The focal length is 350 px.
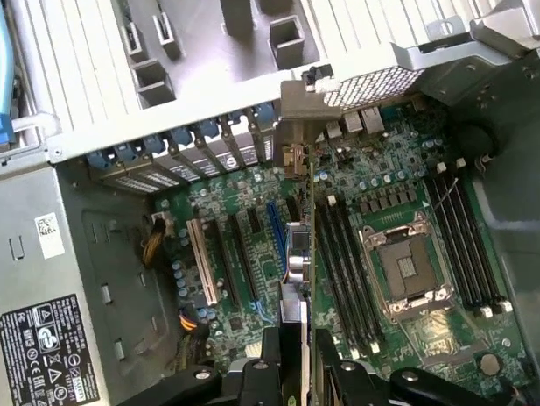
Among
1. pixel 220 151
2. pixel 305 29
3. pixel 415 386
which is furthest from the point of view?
pixel 305 29

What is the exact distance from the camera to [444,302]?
0.339m

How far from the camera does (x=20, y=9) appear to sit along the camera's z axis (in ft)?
1.320

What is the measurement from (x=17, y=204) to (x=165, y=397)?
0.620ft

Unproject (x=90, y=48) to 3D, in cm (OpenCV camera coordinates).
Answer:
(-21.1, -18.1, 40.1)

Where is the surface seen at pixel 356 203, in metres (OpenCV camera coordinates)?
(0.089, 0.001, 0.355)

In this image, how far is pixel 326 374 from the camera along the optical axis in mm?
99

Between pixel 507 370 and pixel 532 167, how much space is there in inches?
8.08

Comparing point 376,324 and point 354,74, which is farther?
point 376,324

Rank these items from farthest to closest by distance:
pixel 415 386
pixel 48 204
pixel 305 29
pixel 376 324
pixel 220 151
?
1. pixel 305 29
2. pixel 376 324
3. pixel 220 151
4. pixel 48 204
5. pixel 415 386

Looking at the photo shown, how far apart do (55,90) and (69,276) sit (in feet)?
0.935

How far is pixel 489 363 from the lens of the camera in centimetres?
33.3

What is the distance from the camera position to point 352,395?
0.081 m

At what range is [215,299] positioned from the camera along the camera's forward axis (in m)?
0.333

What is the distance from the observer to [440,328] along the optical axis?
1.112 ft

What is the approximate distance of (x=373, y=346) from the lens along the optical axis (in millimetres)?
327

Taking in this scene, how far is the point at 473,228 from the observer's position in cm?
34.6

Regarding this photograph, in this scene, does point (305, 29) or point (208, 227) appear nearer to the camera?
point (208, 227)

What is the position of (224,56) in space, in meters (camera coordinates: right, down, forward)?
(-0.052, -0.166, 0.391)

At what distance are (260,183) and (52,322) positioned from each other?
0.716 ft

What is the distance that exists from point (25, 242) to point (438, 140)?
0.366 metres

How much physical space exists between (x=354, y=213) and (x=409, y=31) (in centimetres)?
22.8

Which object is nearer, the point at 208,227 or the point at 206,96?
the point at 206,96
